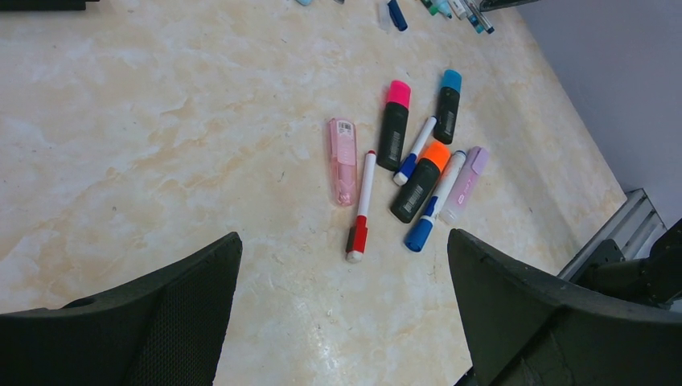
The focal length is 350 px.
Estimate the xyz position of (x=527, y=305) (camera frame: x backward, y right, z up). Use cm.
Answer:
(-8.4, 4.4, -2.7)

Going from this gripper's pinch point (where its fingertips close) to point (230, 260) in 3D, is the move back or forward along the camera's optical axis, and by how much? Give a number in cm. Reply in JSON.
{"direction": "back", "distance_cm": 1.8}

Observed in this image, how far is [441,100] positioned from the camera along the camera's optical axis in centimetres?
42.0

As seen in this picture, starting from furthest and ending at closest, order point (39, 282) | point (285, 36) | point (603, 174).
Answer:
point (603, 174) → point (285, 36) → point (39, 282)

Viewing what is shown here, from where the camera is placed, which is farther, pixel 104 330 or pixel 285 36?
pixel 285 36

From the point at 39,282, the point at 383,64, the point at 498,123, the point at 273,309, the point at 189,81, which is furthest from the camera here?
the point at 498,123

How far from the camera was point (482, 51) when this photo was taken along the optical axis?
1.735 ft

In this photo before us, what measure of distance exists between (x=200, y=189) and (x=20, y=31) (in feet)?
0.51

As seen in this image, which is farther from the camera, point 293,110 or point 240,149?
point 293,110

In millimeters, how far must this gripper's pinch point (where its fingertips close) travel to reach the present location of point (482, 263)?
58

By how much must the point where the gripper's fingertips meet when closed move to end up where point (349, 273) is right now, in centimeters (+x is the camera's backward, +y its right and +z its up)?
(-14.4, 0.2, -4.8)

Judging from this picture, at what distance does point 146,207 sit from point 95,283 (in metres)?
0.06

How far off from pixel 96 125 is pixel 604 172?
714 mm

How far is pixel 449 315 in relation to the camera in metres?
0.33

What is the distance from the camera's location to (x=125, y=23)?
269 millimetres

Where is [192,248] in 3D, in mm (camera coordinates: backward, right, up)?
(-241, -107, -39)

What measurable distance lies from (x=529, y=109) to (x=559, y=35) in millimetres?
226

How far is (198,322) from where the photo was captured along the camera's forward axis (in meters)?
0.10

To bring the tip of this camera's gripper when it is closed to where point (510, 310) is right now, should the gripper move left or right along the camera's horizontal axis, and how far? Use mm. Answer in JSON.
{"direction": "right", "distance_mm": 44}

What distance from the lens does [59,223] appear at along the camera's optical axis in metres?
0.21

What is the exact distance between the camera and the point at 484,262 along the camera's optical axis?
0.11 m

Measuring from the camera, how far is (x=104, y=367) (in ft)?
0.21

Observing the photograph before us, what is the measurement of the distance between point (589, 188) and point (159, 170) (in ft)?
1.97

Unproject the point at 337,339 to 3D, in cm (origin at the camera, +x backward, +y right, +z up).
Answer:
(-26.9, -0.7, -11.4)

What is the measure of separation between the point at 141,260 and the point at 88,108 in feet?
0.37

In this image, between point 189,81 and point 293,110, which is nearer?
point 189,81

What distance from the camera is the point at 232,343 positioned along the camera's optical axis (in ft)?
0.76
